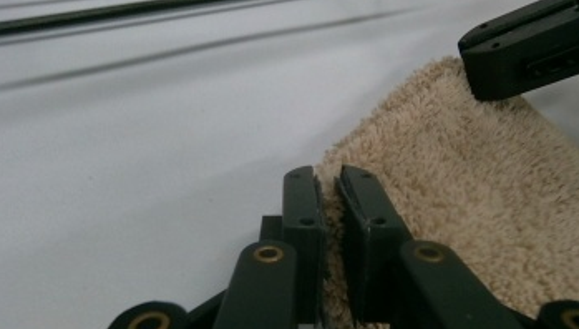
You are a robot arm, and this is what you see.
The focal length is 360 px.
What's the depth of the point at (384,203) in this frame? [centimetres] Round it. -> Roughly 8 cm from the viewpoint.
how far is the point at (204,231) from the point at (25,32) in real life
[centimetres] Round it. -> ~10 cm
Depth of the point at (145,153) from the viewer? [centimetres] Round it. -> 12 cm, roughly.
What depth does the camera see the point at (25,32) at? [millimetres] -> It's 134 mm away.
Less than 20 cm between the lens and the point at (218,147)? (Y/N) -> Y
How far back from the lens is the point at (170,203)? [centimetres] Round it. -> 12 cm, roughly.
